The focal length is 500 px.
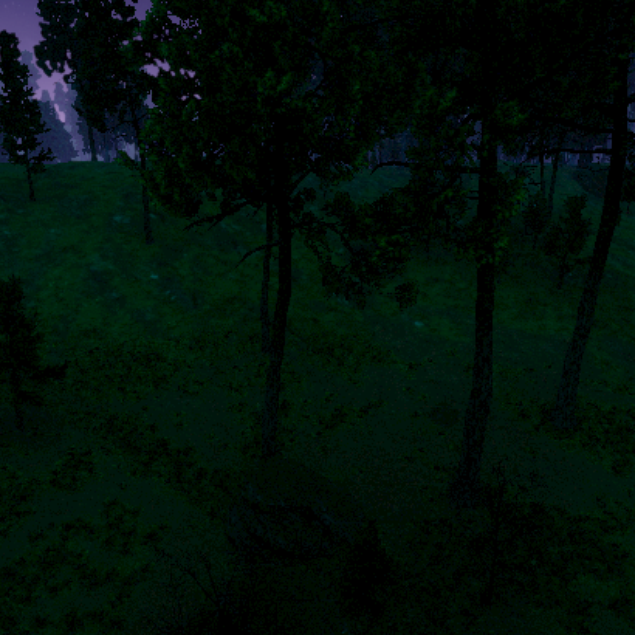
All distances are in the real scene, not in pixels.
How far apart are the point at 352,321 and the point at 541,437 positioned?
17986 mm

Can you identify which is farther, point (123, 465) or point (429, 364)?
point (429, 364)

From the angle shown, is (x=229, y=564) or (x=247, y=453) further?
(x=247, y=453)

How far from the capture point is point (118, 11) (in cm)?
4177

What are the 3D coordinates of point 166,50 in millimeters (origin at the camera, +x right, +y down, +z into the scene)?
(-4878, -8602, 15702)

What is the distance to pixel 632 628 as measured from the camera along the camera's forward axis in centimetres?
1798

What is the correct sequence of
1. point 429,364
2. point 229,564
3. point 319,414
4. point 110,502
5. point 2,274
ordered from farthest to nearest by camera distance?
point 2,274 → point 429,364 → point 319,414 → point 110,502 → point 229,564

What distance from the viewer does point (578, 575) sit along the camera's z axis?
66.0ft

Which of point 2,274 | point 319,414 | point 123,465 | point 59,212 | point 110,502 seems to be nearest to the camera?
point 110,502

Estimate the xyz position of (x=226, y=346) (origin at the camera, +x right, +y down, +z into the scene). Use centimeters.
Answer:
(-708, 224, 3829)

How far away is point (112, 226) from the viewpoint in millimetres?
51858

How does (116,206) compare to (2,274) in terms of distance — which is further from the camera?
(116,206)

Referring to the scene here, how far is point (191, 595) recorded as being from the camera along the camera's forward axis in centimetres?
1900

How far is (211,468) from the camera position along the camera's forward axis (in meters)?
26.1

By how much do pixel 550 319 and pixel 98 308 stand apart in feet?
126

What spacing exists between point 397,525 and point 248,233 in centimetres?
3998

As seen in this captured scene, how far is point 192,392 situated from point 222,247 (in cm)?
2405

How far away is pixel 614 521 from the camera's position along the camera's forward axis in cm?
2321

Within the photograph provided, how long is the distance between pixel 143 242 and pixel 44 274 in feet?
33.7

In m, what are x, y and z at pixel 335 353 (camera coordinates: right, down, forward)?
(1.30, 2.76, 37.58)

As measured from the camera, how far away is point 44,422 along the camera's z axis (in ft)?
95.2

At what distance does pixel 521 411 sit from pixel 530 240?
107 ft

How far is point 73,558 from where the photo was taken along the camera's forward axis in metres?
19.8
